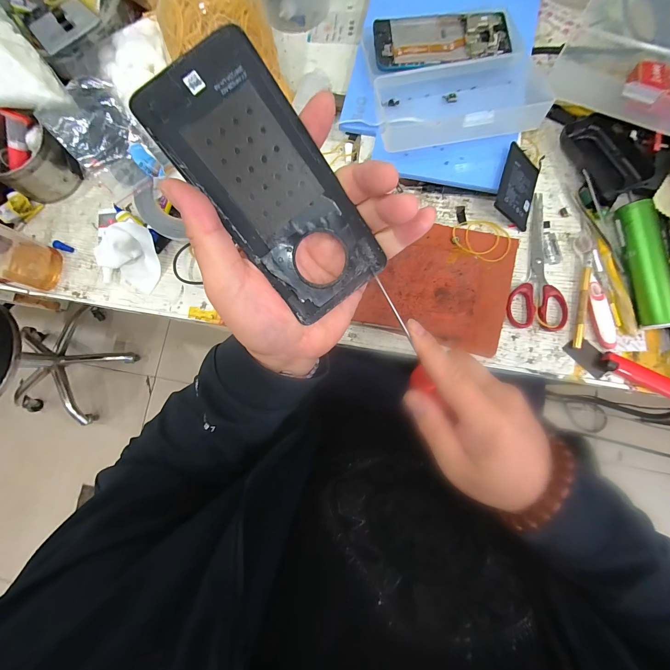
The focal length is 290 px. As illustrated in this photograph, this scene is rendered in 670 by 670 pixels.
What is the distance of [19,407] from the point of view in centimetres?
114.4

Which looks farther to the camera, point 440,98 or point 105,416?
point 105,416

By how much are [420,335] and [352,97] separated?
0.349 meters

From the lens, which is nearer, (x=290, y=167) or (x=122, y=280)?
(x=290, y=167)

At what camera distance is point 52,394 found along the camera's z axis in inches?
47.41

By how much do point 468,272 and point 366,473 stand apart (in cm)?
25.0

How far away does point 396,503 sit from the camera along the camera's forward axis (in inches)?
11.22

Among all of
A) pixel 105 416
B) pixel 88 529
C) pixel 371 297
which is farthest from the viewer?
pixel 105 416

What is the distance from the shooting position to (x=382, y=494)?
0.294 m

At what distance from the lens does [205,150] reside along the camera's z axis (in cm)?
16.6

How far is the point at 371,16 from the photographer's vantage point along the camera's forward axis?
0.375 m

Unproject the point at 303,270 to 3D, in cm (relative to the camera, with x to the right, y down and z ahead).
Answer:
(-2.2, -4.5, 20.6)

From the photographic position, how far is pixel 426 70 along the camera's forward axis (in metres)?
0.359

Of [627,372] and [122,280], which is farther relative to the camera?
[122,280]

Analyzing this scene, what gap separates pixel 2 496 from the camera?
120.3cm

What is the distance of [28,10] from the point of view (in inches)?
15.35

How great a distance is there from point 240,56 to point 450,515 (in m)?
0.384

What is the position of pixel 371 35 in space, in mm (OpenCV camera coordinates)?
(46, -376, 369)

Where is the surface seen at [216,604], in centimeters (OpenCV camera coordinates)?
(-6.6, 14.9, 16.3)

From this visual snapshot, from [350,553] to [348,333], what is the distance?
0.713 ft

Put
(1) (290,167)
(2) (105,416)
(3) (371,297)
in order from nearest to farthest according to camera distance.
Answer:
(1) (290,167), (3) (371,297), (2) (105,416)

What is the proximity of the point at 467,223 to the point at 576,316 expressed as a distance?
0.554 feet

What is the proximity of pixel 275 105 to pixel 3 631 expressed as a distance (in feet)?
1.077
